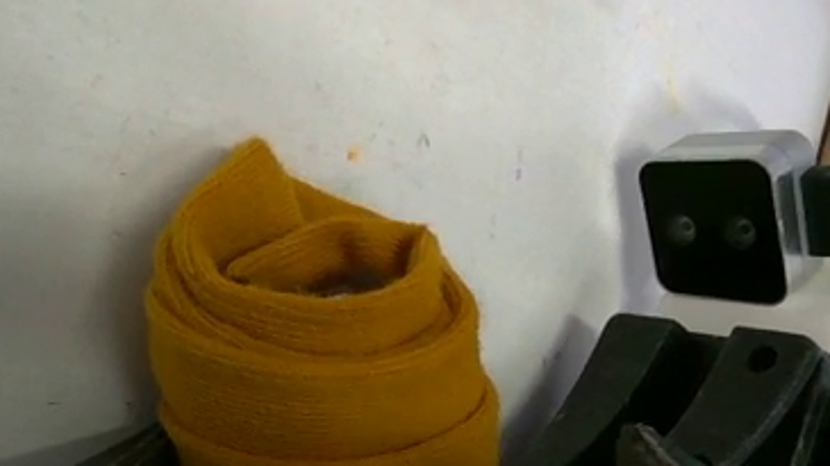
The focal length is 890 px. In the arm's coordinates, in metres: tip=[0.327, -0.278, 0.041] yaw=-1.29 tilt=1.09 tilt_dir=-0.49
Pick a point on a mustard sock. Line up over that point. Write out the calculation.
Mustard sock: pixel (330, 410)
Spot straight below the gripper: (270, 408)
Offset right in the picture ~ -0.026 m, ignoring height (the point only appears right of the landing spot because of the viewpoint)
Offset up in the picture ~ 0.013 m
Picture right, in the arm's axes = (cos(yaw), sin(yaw)) = (cos(-1.29), sin(-1.29)) = (0.277, -0.961)
Picture up, in the arm's axes = (-sin(yaw), cos(yaw)) = (0.961, 0.277)
Move = offset right * picture right + offset up * picture up = -0.026 * (0.277, -0.961) + 0.013 * (0.961, 0.277) = (0.005, 0.029) m
New position = tip + move = (0.327, -0.278) + (0.005, 0.029) = (0.332, -0.249) m
Distance to move = sqrt(0.005**2 + 0.029**2) = 0.029 m
Lined up before the move (within 0.02 m)? 0.029 >= 0.02, so no
